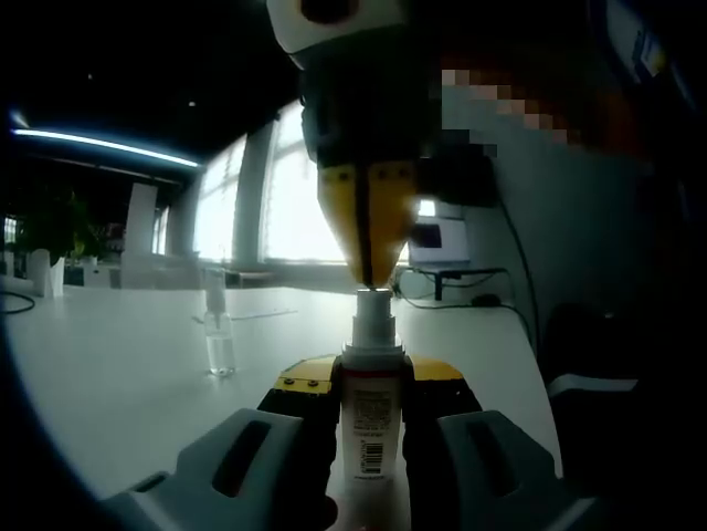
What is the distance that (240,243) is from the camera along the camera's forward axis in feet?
8.213

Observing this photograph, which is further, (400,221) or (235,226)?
(235,226)

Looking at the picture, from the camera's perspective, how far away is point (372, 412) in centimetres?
8.8

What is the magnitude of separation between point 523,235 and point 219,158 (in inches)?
154.44

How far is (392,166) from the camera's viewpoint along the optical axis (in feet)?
0.308

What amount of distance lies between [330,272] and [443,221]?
3.169ft

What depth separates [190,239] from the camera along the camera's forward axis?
3350mm

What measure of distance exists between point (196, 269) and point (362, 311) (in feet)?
4.048

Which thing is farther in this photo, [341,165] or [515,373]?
[515,373]

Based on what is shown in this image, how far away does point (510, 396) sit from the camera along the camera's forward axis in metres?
0.155

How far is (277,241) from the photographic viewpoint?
2.146 meters

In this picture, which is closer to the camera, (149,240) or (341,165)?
(341,165)

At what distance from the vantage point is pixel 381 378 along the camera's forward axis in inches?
3.49

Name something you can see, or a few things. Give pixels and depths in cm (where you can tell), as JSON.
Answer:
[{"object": "clear cover", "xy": [220, 332]}, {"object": "pump bottle", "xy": [371, 416], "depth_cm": 8.8}, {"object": "tabletop", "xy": [133, 375]}]

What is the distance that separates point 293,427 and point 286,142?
2592 mm

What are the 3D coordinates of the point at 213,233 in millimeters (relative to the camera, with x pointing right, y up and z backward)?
(-1924, 326, -2896)

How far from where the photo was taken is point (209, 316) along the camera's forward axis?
0.221m

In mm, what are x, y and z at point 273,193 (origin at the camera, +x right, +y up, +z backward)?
(-786, 649, -2238)
